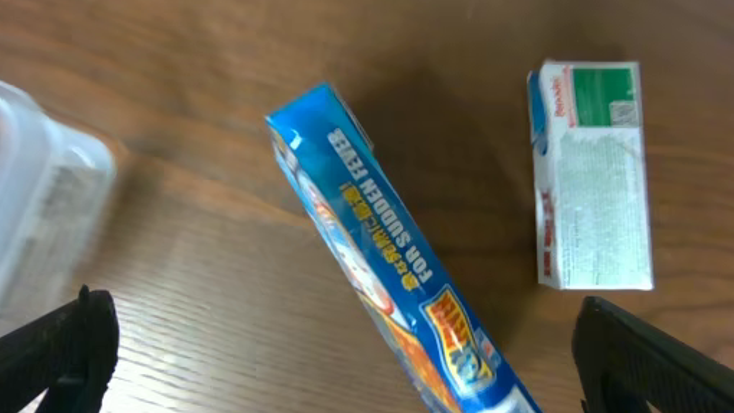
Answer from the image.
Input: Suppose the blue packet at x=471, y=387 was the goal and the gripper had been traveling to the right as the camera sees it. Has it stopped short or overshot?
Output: Stopped short.
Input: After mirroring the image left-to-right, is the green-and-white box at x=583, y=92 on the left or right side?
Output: Left.
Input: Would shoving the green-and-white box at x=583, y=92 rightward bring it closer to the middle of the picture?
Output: No.
